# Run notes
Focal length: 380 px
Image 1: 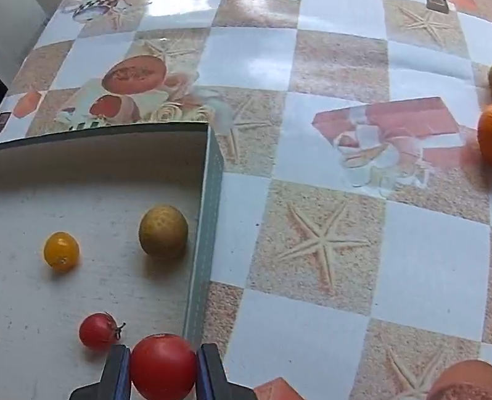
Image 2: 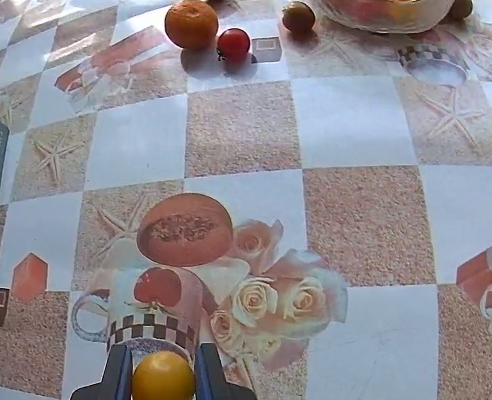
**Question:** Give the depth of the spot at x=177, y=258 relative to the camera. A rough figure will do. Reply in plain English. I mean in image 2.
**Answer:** 19 cm.

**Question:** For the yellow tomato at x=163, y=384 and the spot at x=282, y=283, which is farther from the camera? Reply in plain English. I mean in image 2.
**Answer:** That's the spot at x=282, y=283.

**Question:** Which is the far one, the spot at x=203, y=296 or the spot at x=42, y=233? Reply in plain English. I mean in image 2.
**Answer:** The spot at x=42, y=233 is deeper.

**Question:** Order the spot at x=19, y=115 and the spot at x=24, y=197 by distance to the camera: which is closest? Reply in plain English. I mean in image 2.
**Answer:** The spot at x=24, y=197 is the nearer one.

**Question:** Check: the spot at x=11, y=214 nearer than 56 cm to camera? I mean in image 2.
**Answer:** Yes.

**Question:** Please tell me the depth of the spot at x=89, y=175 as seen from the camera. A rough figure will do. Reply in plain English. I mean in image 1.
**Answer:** 23 cm or so.

